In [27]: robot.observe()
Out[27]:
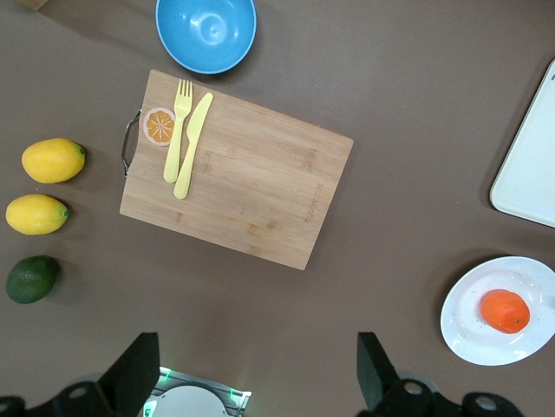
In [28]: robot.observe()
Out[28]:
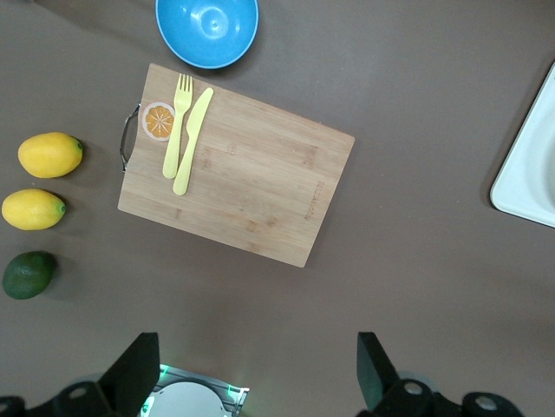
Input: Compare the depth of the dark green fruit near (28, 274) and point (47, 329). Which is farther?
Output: Point (47, 329)
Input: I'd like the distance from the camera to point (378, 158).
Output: Approximately 54.9 cm
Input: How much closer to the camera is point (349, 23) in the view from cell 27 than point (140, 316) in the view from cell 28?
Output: 11.8 cm
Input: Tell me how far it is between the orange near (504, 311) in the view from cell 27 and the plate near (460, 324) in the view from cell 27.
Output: Approximately 8.1 cm
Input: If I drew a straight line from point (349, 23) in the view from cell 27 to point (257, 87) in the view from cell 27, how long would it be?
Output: Approximately 16.5 cm
